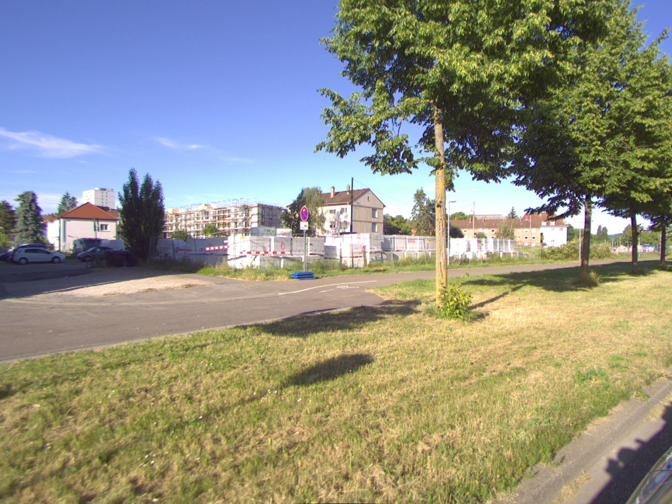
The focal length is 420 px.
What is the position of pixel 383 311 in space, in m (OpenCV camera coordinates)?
(0.97, 1.19, 8.60)

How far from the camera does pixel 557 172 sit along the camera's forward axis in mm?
14579

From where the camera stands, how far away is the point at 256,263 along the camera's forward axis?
19144 mm

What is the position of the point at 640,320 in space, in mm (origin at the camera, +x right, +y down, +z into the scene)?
(5928, 1278, 8041)

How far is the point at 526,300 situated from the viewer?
11570mm

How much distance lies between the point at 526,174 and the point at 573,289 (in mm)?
5607

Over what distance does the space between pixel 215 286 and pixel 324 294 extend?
4281 millimetres

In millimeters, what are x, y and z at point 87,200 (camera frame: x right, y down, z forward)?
(-45425, -9033, 76756)

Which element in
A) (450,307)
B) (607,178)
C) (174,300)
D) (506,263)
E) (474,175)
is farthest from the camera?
(506,263)

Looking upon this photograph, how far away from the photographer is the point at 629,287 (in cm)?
1433

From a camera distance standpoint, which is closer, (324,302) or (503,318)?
(503,318)

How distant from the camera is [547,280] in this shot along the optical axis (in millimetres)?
17161

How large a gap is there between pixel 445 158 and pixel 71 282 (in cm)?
1634

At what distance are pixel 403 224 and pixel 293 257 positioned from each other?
121 feet

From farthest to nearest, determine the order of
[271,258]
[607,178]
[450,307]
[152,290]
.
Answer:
[271,258]
[607,178]
[152,290]
[450,307]

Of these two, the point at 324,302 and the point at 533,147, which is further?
the point at 533,147

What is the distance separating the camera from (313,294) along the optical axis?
12465 millimetres

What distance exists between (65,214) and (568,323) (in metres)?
82.9

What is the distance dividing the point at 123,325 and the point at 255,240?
12.5 meters

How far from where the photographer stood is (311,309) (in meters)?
9.02

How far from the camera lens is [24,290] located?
15.6m

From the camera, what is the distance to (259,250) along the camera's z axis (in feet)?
62.8

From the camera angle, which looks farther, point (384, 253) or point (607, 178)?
point (384, 253)
